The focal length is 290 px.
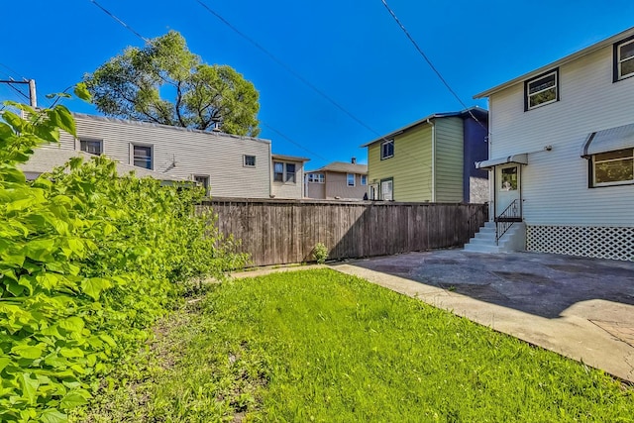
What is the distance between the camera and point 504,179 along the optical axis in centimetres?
1068

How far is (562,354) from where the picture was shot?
8.40ft

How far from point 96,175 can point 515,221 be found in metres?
11.5

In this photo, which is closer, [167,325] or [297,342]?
[297,342]

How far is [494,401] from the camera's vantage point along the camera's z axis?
1960 millimetres

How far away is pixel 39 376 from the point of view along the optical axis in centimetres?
109

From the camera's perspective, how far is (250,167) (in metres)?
15.4

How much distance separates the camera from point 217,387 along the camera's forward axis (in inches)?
87.0

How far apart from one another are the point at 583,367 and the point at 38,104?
713 inches

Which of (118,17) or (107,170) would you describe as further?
(118,17)

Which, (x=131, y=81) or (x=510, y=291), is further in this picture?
(x=131, y=81)

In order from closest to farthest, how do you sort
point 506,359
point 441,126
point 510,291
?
point 506,359, point 510,291, point 441,126

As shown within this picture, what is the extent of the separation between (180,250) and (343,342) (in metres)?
2.33

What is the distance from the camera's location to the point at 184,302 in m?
4.21

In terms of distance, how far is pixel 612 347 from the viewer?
2.72 meters

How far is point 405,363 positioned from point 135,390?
6.98 feet

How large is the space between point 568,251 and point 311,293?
8.72 m

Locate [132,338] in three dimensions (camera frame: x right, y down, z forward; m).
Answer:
(-1.35, 0.93, 2.14)

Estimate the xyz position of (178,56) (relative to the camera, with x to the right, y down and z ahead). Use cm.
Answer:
(-960, -1073, 2030)

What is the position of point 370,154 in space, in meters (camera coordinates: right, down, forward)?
(3.39, -3.61, 18.36)

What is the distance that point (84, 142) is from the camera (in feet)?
39.7

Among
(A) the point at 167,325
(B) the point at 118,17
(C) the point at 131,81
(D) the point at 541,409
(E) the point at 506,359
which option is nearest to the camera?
(D) the point at 541,409

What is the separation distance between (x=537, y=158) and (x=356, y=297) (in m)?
9.04
